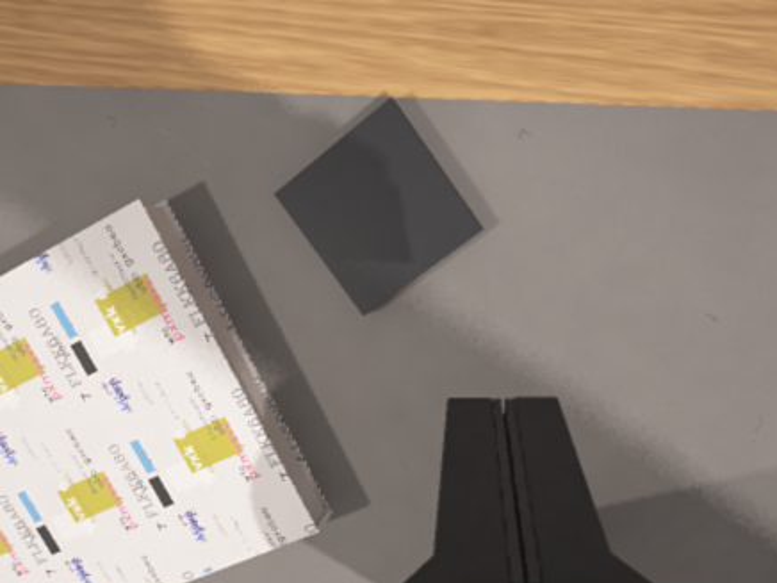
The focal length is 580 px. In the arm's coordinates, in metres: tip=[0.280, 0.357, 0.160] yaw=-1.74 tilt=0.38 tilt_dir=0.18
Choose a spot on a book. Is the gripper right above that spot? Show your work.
Book: at (130, 430)
Going straight down, the gripper lands at: (513, 348)
Offset right in the image: about -0.136 m
Offset up in the image: about -0.029 m
Image right, in the arm's axes = (cos(yaw), sin(yaw)) = (cos(-1.74), sin(-1.74)) = (-0.168, -0.986)
Image up, in the arm's axes = (-sin(yaw), cos(yaw)) = (0.986, -0.168)
Move = offset right * image right + offset up * image up = -0.136 * (-0.168, -0.986) + (-0.029) * (0.986, -0.168) = (-0.006, 0.139) m
New position = tip + move = (0.280, 0.357) + (-0.006, 0.139) = (0.274, 0.496) m
Distance to move = sqrt((-0.006)^2 + 0.139^2) = 0.139 m
Lined up (within 0.02 m)? 0.139 >= 0.02, so no
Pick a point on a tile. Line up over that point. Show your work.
Tile: at (378, 207)
Going straight down, the gripper lands at: (513, 348)
Offset right in the image: about -0.044 m
Offset up in the image: about 0.047 m
Image right, in the arm's axes = (cos(yaw), sin(yaw)) = (cos(-1.74), sin(-1.74)) = (-0.168, -0.986)
Image up, in the arm's axes = (-sin(yaw), cos(yaw)) = (0.986, -0.168)
Move = offset right * image right + offset up * image up = -0.044 * (-0.168, -0.986) + 0.047 * (0.986, -0.168) = (0.054, 0.035) m
New position = tip + move = (0.280, 0.357) + (0.054, 0.035) = (0.334, 0.392) m
Distance to move = sqrt(0.054^2 + 0.035^2) = 0.064 m
Lined up to begin with (within 0.02 m)? 0.064 >= 0.02, so no
